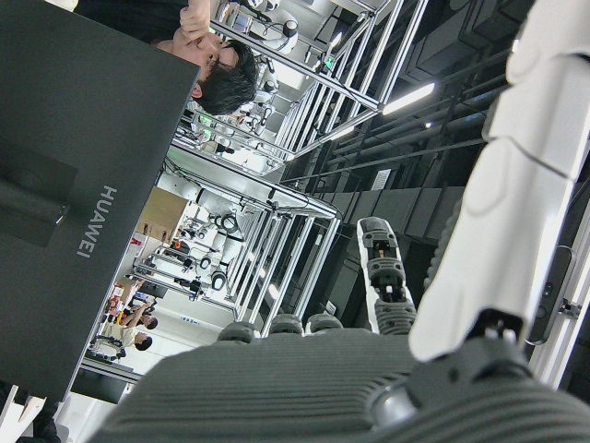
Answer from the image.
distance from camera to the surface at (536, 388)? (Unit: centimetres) 6.6 cm.
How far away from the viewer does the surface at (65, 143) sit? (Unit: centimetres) 60.4 cm.
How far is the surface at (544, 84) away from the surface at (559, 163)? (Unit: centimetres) 1.5 cm.
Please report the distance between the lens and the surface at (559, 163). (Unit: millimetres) 75 mm.
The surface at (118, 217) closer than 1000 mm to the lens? Yes.
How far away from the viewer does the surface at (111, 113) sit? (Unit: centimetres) 61.2 cm.
